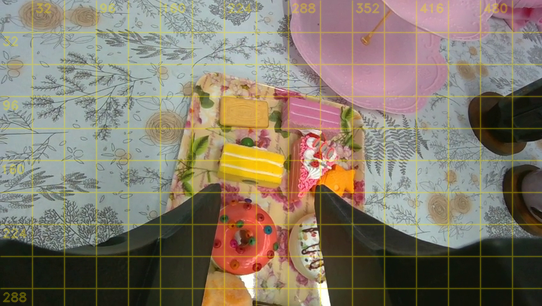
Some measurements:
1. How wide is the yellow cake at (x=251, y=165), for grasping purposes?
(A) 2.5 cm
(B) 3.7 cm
B
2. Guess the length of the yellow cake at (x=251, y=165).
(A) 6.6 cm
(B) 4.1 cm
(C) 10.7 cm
A
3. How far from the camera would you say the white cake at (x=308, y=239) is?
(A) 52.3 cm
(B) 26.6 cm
B
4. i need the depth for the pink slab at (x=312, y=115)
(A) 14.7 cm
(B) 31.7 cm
B
